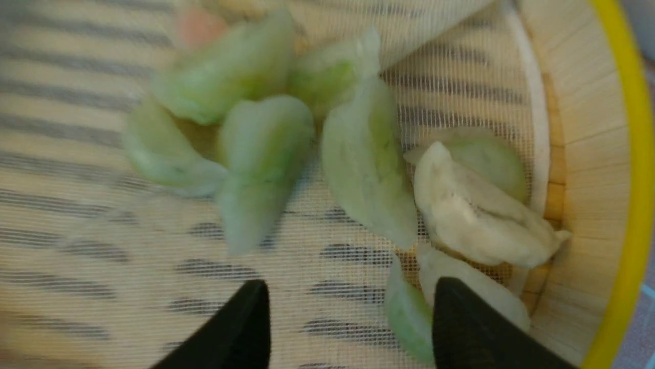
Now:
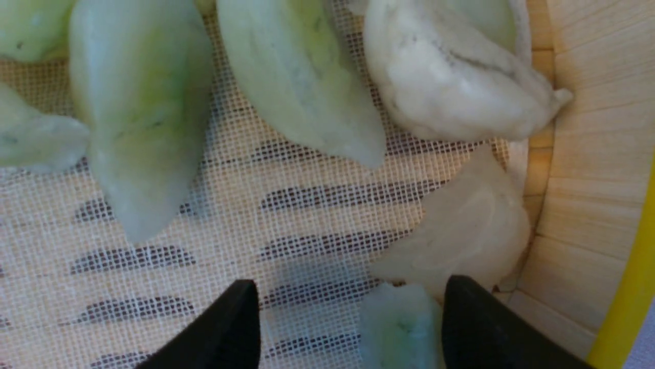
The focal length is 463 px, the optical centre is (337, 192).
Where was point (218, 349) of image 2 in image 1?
on the gripper
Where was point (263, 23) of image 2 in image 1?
[352, 143]
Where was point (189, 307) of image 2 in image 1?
hidden
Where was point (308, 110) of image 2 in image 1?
[367, 200]
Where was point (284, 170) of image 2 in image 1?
[339, 236]
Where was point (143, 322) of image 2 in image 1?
hidden
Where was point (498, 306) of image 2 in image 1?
on the gripper
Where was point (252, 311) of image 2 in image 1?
on the gripper
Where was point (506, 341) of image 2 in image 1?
on the gripper
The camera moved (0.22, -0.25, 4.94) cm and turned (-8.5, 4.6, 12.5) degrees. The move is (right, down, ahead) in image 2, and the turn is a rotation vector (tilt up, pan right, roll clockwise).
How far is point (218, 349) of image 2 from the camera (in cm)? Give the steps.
Match in image 1: it moves with the camera, so can't triangulate
Depth ≈ 8.3 cm
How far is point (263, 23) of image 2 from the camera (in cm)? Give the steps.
Match in image 1: (352, 143)
Lens distortion: small
Without the rotation = (352, 143) rotated by (8.5, -4.6, -12.5) degrees = (296, 74)
Disparity in y = 74 - 23 = 51 px
Pixels from centre = 74 - 192 = -118 px
Depth = (focal length · move down - pixels from centre · move ahead) / disparity = (463 · (-0.25) - (-118) · 4.94) / 51 = (-115.75 - (-582.92)) / 51 = 467.17 / 51 = 9.2 cm
